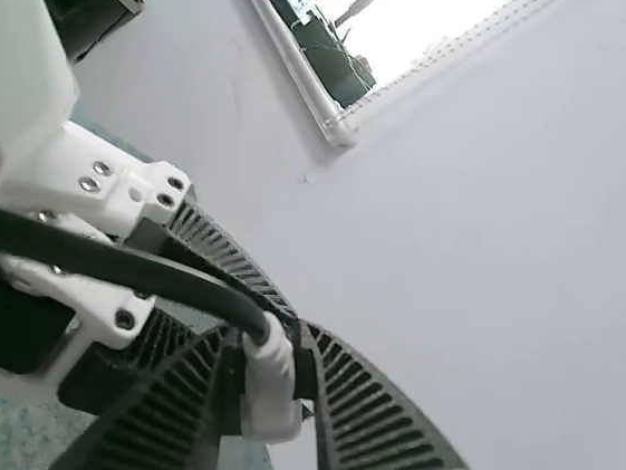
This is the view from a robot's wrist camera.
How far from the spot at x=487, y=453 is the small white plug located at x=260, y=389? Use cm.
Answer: 43.4 cm.
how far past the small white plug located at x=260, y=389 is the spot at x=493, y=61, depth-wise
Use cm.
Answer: 49.9 cm.
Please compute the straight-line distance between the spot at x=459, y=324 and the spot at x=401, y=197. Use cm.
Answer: 16.9 cm.
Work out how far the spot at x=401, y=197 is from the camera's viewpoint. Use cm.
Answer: 61.0 cm.
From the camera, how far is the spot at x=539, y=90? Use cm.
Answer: 57.3 cm.
